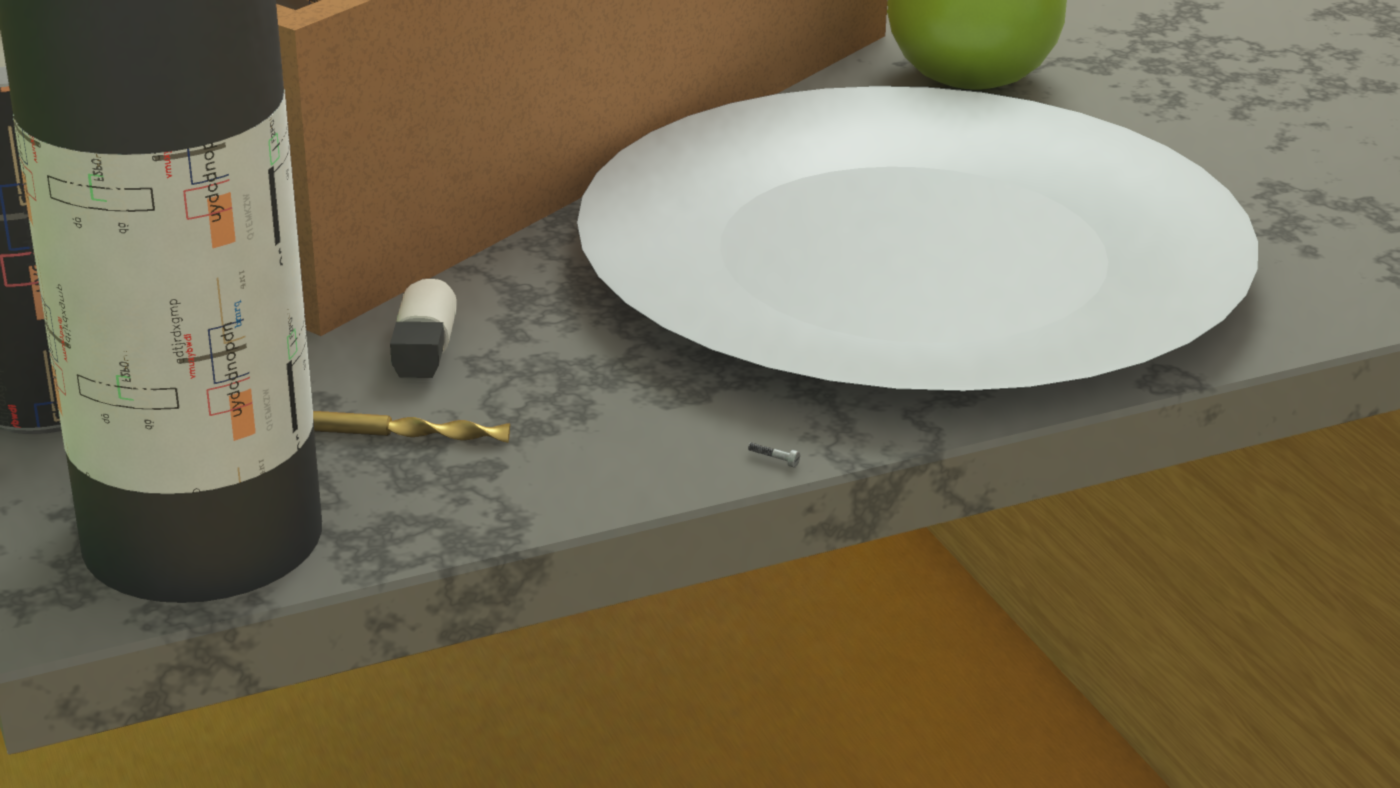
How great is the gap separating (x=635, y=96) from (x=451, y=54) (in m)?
0.122

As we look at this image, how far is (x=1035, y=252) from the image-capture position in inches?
35.29

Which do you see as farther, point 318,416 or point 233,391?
point 318,416

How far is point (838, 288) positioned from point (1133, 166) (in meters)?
0.157

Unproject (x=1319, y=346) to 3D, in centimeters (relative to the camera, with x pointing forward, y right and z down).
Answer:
(84.2, 22.9, -1.8)

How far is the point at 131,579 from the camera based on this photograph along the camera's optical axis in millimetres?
695

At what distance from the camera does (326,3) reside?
0.801m

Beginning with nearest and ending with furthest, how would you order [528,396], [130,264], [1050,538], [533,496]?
[130,264] < [533,496] < [528,396] < [1050,538]

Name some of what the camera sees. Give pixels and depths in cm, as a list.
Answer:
- plug [422,328]: 81.4 cm

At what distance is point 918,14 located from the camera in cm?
101.0

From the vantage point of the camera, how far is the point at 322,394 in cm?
80.4

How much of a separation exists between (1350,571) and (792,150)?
0.763 m

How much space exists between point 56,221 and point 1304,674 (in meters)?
1.206

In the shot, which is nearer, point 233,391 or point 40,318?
point 233,391

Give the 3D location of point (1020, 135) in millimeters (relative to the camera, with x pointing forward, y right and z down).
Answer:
(973, 137, -111)

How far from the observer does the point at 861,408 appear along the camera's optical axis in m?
0.800

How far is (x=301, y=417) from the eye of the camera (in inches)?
27.40

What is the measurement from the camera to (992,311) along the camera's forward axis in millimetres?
854
